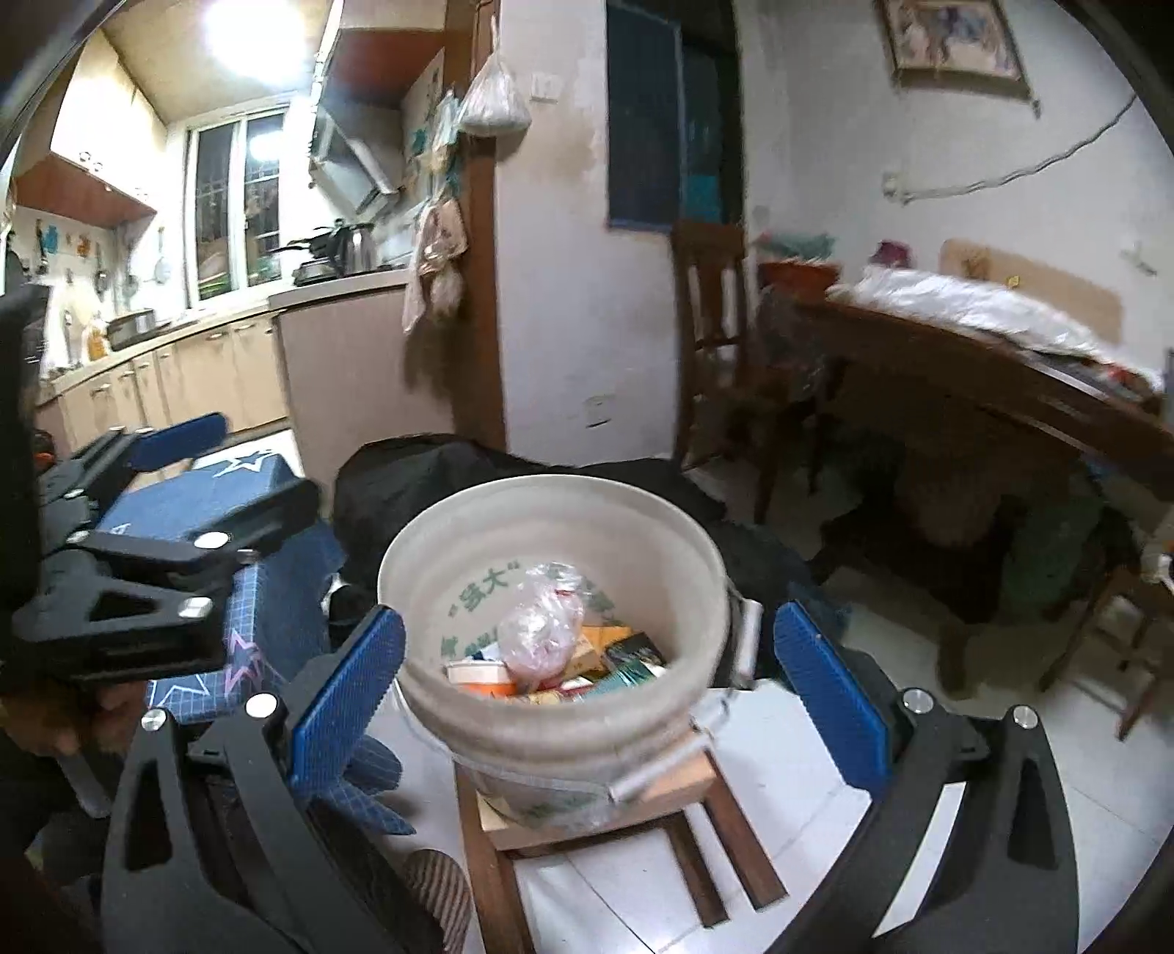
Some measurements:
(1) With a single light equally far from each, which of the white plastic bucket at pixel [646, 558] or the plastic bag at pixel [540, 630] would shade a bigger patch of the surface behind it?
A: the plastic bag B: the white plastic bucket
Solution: B
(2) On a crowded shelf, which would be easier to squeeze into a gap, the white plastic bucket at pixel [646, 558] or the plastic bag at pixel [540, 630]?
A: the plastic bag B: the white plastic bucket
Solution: A
